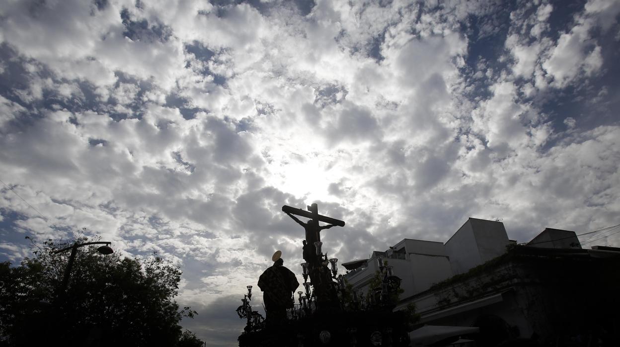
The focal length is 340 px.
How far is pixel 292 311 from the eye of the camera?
10.2 meters

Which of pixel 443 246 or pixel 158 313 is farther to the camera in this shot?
pixel 443 246

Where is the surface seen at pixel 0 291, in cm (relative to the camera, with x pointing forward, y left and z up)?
(1830, 1677, -637)

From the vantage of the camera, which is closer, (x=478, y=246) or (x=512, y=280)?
(x=512, y=280)

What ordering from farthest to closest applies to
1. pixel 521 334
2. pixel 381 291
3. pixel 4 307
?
pixel 4 307 → pixel 521 334 → pixel 381 291

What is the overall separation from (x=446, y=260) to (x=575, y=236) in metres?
9.71

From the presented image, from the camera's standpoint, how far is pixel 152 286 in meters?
20.7

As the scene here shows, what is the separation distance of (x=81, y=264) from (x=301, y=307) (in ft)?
51.1

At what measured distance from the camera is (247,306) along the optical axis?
12078 millimetres

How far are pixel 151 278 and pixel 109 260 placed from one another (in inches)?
103

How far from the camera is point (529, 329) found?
1323cm

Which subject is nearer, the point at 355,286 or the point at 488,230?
the point at 488,230

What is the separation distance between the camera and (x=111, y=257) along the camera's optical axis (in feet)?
66.8

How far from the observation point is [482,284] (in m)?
15.6

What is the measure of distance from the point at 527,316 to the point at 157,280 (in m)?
19.9

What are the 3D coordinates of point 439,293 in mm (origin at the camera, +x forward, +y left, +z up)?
(18516, -7128, -6555)

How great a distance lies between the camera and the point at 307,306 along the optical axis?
10.1 m

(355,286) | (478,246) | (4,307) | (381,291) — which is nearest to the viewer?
(381,291)

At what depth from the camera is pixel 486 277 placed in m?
15.6

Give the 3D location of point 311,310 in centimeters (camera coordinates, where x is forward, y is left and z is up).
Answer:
(1019, -5, -413)

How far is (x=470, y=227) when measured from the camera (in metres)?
25.1

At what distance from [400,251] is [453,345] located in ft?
61.1

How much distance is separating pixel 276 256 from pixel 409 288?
1940 centimetres
